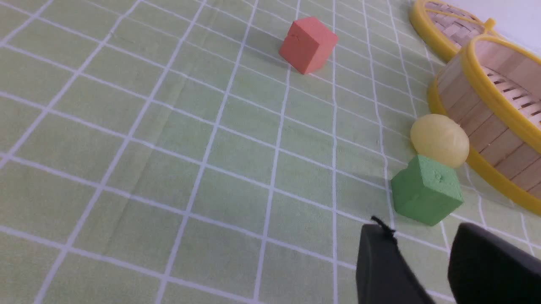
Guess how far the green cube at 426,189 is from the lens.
Approximately 267 millimeters.
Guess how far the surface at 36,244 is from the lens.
Approximately 171 millimeters.
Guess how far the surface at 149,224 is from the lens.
Approximately 199 millimeters.
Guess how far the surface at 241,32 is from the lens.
Approximately 360 millimeters.
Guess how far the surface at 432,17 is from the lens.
Approximately 569 millimeters.
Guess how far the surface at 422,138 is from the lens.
Approximately 343 millimeters.
